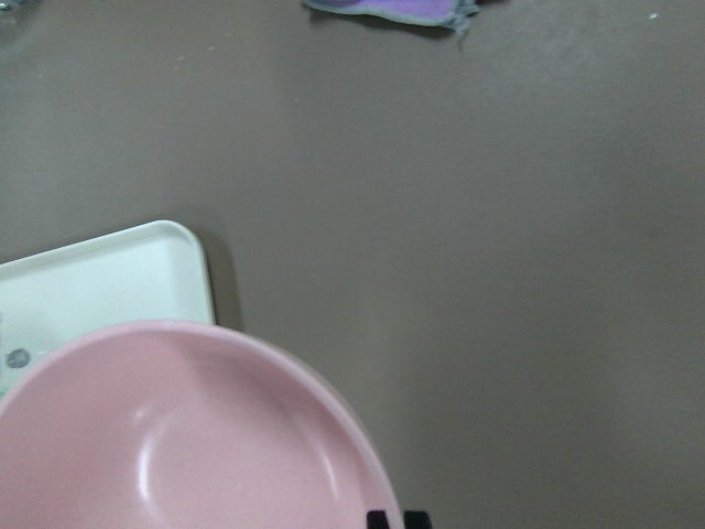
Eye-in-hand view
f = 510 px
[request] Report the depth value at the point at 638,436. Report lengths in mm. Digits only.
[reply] 273
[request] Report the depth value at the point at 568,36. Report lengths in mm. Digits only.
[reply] 296
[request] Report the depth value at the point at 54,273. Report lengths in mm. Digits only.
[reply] 417
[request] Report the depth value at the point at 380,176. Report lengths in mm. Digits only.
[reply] 330
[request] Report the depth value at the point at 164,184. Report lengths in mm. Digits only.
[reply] 387
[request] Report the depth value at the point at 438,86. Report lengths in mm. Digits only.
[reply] 320
